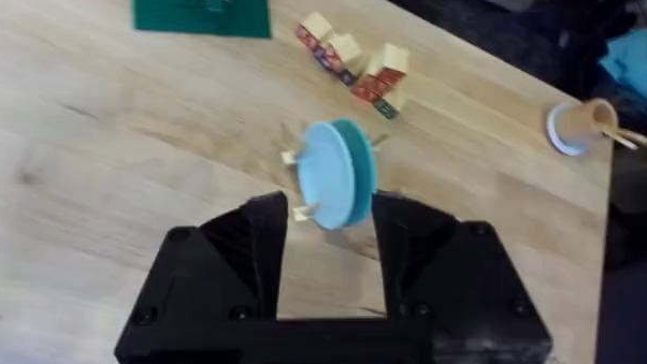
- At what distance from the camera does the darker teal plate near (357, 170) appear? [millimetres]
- 394mm.
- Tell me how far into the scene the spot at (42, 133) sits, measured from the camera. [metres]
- 0.405m.
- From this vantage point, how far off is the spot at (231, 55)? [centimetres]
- 48.0cm.
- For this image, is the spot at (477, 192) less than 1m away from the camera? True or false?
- True.
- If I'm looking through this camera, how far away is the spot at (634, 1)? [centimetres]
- 187.0cm.
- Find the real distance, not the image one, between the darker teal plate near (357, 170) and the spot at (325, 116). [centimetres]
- 13.6cm.
